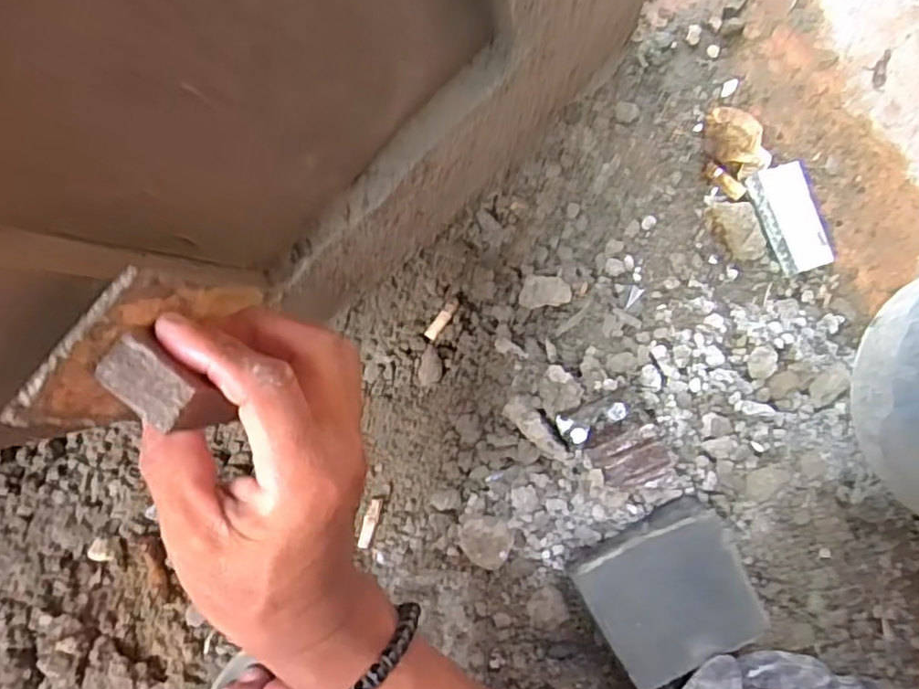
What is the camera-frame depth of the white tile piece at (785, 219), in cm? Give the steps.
Edge pixels: (771, 167), (808, 271)
Physical size parallel to the image plane ≈ 7.2 cm
Apparent size = √((808 - 771)² + (271 - 167)²) = 110 px
Focal length ≈ 670 px
Depth = focal length · physical size / apparent size = 670 · 7.2 / 110 = 43.9 cm
